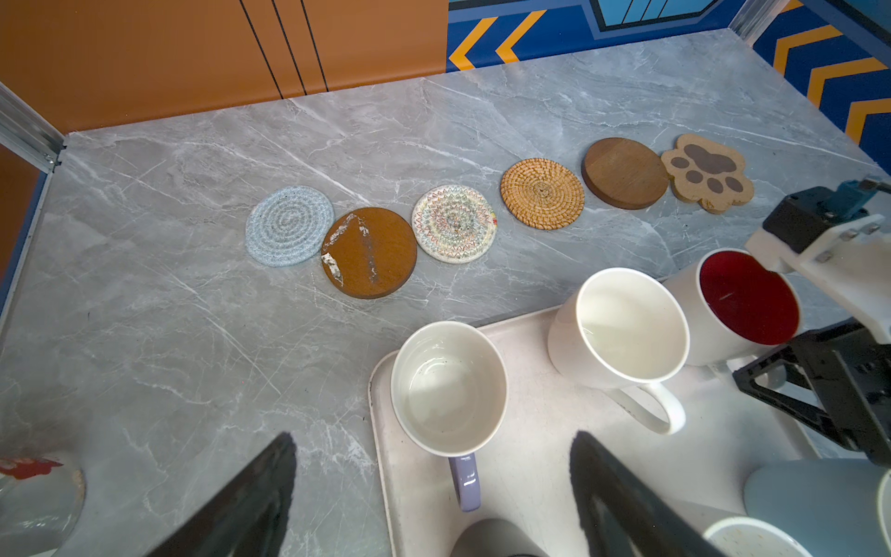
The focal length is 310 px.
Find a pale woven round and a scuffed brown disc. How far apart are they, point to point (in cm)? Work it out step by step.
Pale woven round: at (543, 192), depth ~ 40.7 cm
Scuffed brown disc: at (369, 246), depth ~ 36.3 cm
Offset across the image ~ 22.8 cm
Depth offset = 40.7 - 36.3 = 4.4 cm
Total distance = sqrt(offset across the image**2 + depth offset**2) = sqrt(22.8**2 + 4.4**2) = 23.2 cm
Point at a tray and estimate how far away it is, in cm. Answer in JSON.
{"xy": [697, 465], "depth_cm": 28.3}
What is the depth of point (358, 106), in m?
0.48
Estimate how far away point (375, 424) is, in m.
0.29
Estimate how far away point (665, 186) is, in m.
0.41
